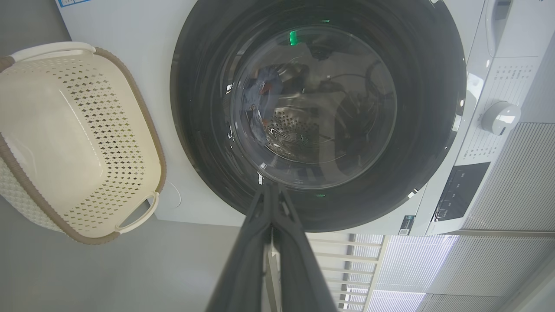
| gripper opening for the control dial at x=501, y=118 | 5 centimeters |
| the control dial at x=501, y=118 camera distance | 31 centimeters |
